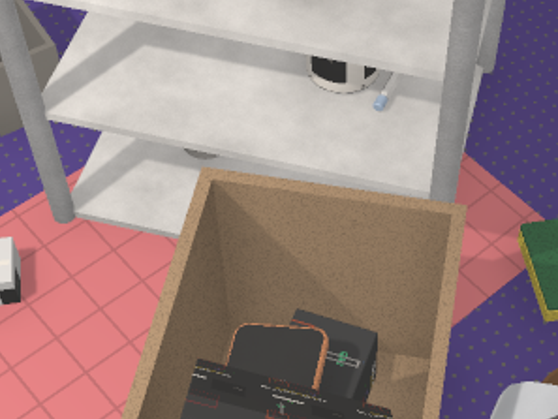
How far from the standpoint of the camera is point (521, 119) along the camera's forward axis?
116.3 centimetres

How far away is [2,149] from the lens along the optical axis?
1159 millimetres

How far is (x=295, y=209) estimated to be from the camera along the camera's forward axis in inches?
33.67

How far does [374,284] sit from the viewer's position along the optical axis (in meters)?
0.916

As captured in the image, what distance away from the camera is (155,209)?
109.6cm

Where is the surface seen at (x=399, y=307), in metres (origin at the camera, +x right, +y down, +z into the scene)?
(0.100, 0.081, 0.935)

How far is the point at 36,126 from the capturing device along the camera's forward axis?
0.988 m

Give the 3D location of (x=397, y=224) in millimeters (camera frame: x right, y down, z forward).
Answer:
(89, 11, 844)

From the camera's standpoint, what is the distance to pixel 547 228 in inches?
41.18

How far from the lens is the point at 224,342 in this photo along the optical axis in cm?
99.7

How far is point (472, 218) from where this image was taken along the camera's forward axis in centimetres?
108.8
